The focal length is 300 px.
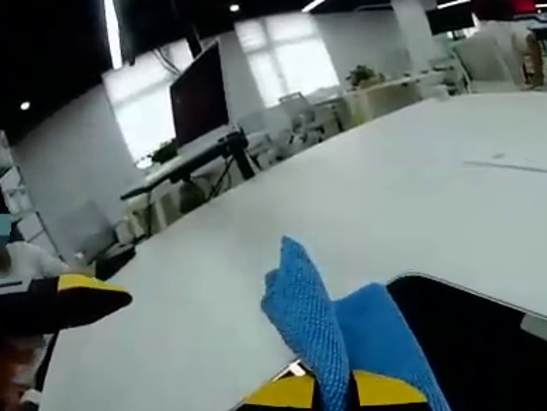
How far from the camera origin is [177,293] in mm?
292

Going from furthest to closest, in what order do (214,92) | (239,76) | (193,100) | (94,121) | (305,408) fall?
1. (239,76)
2. (94,121)
3. (193,100)
4. (214,92)
5. (305,408)

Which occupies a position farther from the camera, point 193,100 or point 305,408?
point 193,100

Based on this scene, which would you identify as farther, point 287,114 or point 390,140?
point 287,114

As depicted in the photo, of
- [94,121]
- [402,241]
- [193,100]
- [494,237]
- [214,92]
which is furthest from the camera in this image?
[94,121]

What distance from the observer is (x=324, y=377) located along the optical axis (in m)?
0.09

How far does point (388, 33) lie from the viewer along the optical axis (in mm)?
4958

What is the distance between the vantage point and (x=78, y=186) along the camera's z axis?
3.59m

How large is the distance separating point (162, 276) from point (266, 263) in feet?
0.54

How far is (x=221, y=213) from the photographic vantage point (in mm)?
498

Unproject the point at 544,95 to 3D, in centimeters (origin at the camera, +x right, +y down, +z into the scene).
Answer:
(68.1, -32.8, 49.4)

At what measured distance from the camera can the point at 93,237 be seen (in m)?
2.48

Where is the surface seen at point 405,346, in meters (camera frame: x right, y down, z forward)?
(0.054, 0.058, 0.104)

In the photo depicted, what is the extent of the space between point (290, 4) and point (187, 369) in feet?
18.32

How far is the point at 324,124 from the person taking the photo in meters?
3.97

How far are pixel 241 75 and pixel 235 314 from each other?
15.282 ft

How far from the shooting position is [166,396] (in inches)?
6.28

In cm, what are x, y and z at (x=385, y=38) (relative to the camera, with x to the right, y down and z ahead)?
(205.7, -340.3, 495.1)

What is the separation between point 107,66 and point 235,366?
474.2cm

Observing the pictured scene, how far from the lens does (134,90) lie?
12.336 ft

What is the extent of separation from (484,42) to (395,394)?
1.85 metres

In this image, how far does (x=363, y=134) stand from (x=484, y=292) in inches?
22.20
